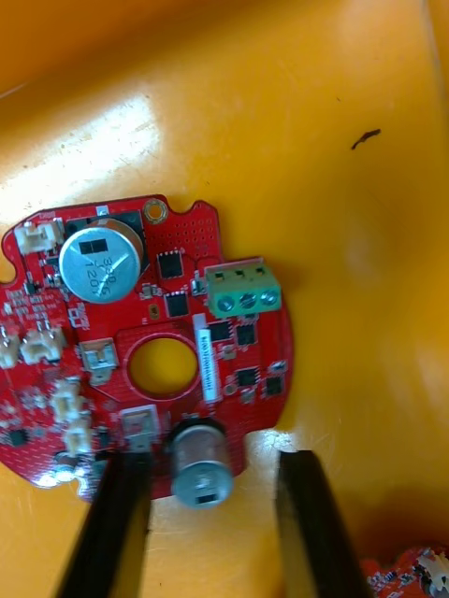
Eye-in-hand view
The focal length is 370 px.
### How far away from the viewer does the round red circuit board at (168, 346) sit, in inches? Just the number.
4.1

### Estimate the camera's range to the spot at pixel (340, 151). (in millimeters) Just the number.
90

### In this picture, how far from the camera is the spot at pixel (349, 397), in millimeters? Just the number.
111

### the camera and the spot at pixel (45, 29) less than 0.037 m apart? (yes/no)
no

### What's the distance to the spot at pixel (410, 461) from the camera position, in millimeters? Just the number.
117

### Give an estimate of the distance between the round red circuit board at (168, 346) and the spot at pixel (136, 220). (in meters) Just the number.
0.037

